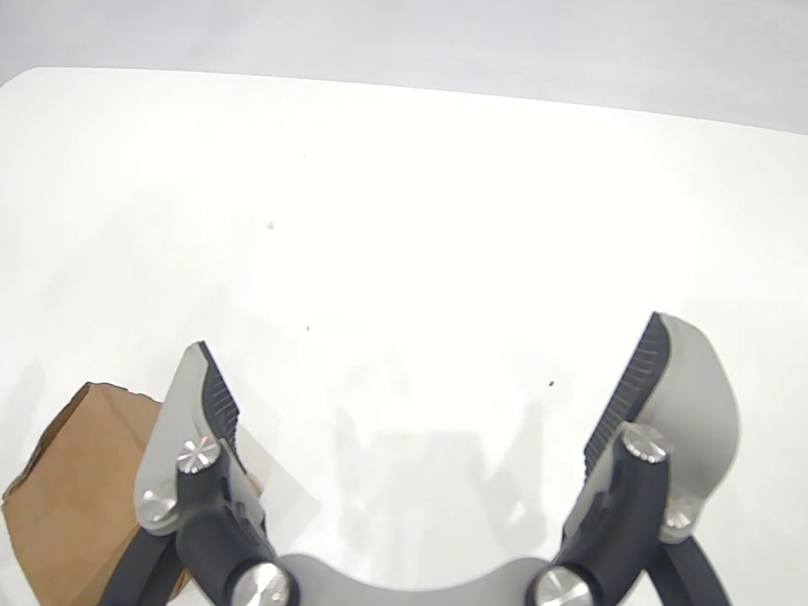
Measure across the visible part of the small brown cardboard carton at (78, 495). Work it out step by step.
Real span: about 9.8 cm
Edge pixels: (30, 585), (134, 393)
Span in pixels = sqrt((134 - 30)^2 + (585 - 393)^2) = 218 px
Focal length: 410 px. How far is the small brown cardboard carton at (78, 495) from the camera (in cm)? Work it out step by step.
Depth = focal length * real span / span in pixels = 410 * 9.8 / 218 = 18.4 cm
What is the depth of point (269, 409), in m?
0.277
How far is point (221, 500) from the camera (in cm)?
7.5
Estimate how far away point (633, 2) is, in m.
1.421
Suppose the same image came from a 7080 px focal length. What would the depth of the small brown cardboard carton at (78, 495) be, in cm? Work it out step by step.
Depth = focal length * real span / span in pixels = 7080 * 9.8 / 218 = 318.3 cm
